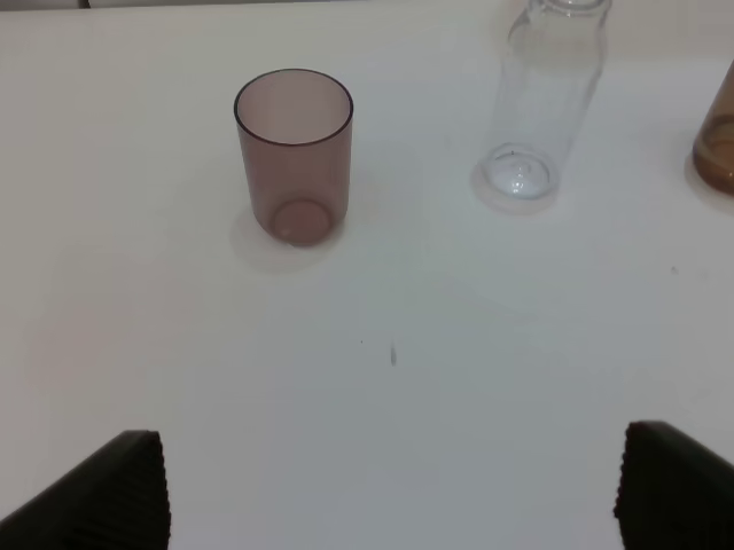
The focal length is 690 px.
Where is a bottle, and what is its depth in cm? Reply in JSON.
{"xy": [541, 102], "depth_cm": 46.0}
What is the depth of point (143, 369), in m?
0.405
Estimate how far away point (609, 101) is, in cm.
60.3
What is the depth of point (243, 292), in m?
0.444
